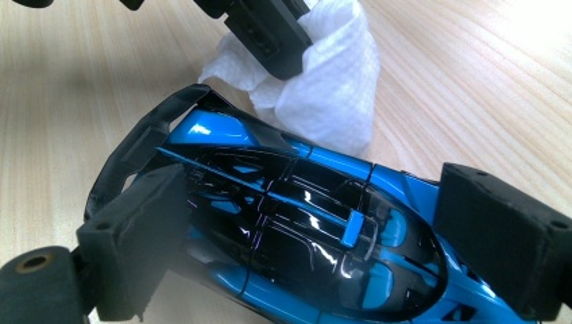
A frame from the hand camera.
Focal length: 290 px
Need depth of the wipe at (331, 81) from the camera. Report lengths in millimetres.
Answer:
Depth: 117mm.
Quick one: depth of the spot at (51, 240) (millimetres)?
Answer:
The camera is 126mm from the spot at (51, 240).
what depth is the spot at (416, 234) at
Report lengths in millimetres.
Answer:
Looks like 96mm.
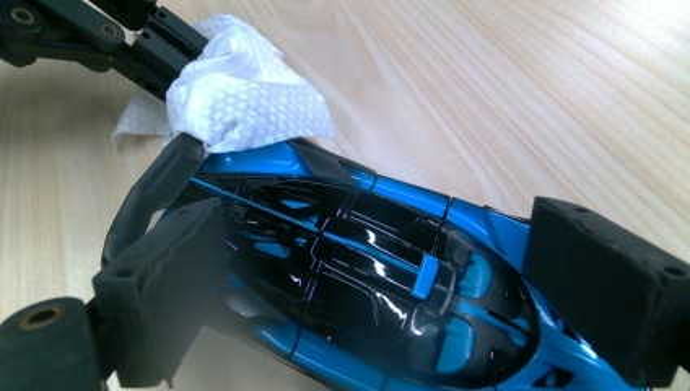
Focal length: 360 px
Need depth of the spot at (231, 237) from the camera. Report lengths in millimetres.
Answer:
Depth: 101mm.
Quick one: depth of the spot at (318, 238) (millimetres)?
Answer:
The camera is 93mm from the spot at (318, 238).
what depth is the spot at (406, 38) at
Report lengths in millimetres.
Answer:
Looks like 185mm.
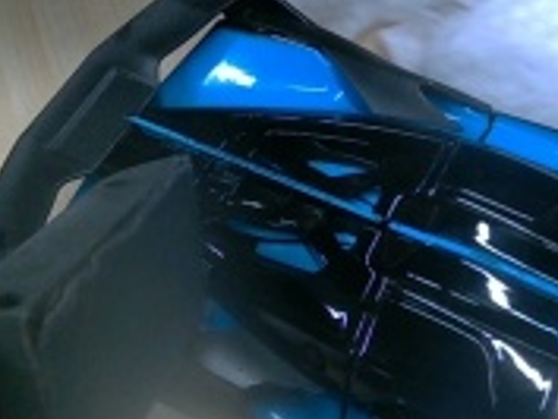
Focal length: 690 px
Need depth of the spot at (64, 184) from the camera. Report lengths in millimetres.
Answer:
Depth: 115mm.
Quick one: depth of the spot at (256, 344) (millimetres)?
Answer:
The camera is 98mm from the spot at (256, 344).
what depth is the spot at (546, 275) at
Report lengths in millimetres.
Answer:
Looks like 85mm.
